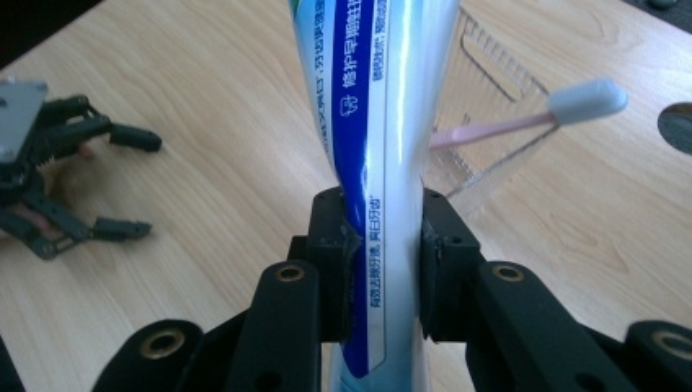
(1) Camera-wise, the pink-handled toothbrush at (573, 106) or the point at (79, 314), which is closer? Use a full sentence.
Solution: Between the pink-handled toothbrush at (573, 106) and the point at (79, 314), the one more in the foreground is the pink-handled toothbrush at (573, 106).
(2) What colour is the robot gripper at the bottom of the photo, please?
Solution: Black
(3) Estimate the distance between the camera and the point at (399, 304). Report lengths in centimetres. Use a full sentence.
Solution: Seen from the camera, the point at (399, 304) lies at a depth of 8.2 cm.
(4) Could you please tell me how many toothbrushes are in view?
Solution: One
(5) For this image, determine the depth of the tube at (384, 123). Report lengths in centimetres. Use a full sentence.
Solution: The tube at (384, 123) sits 7.8 cm from the camera.
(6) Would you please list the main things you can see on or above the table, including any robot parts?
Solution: Toothpaste tube, toothbrush, clear plastic holder, black gripper, robotic hand
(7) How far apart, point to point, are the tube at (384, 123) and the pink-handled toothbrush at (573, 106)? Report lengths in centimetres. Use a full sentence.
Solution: Measured in 3D, the distance from the tube at (384, 123) to the pink-handled toothbrush at (573, 106) is 13.6 cm.
